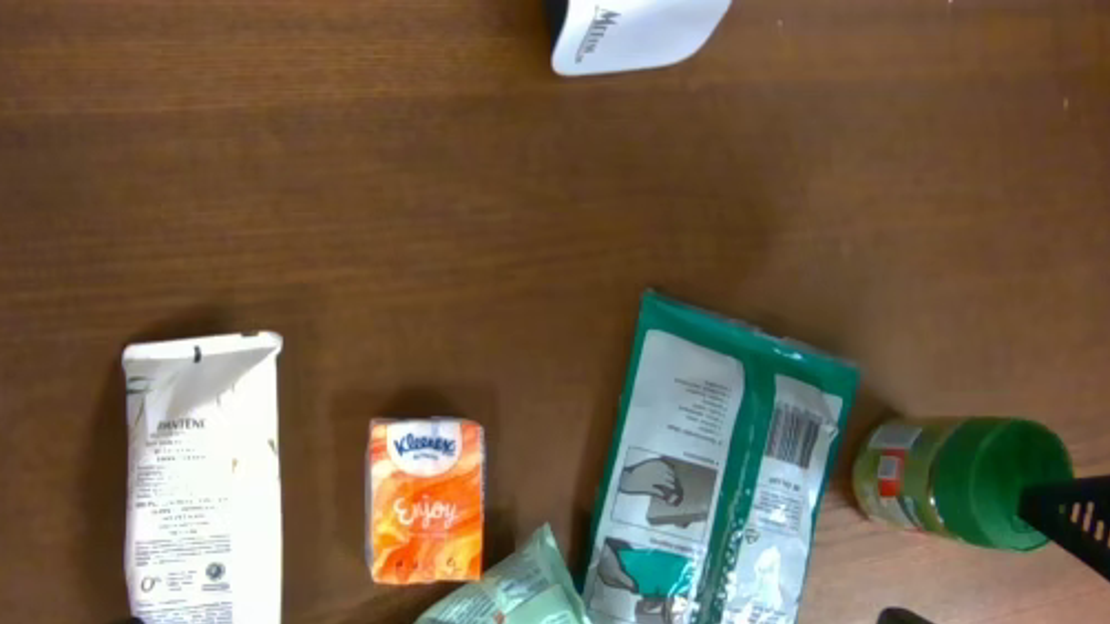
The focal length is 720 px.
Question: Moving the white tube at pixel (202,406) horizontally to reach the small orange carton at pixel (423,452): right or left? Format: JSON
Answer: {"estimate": "right"}

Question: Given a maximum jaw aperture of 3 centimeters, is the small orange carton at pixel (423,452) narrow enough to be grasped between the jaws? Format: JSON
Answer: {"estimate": false}

